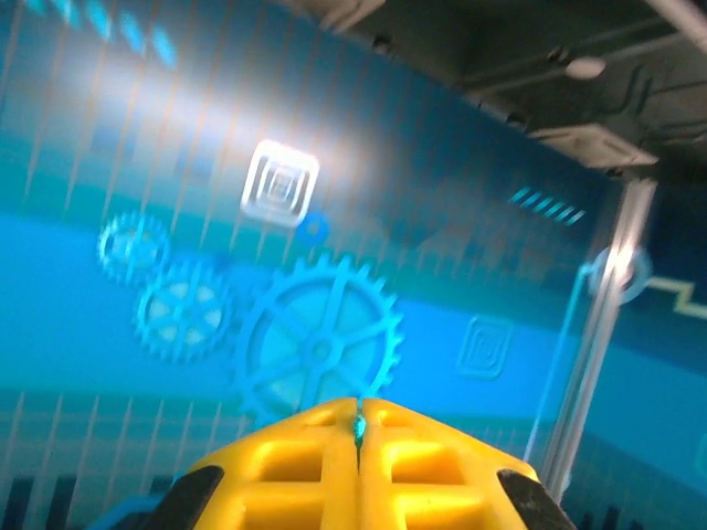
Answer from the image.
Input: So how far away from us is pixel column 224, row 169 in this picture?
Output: approximately 544 mm
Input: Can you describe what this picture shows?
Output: A yellow gripper points up toward a blue wall decorated with gear shapes and square designs, with a dark ceiling and a metallic post to the right.
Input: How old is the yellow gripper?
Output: I can't tell its age from the photo.
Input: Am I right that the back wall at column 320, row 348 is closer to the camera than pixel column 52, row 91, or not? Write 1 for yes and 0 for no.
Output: 0
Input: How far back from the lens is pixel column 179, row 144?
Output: approximately 516 mm
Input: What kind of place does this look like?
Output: It looks like an indoor space with a blue decorated wall and a dark ceiling with exposed fixtures.
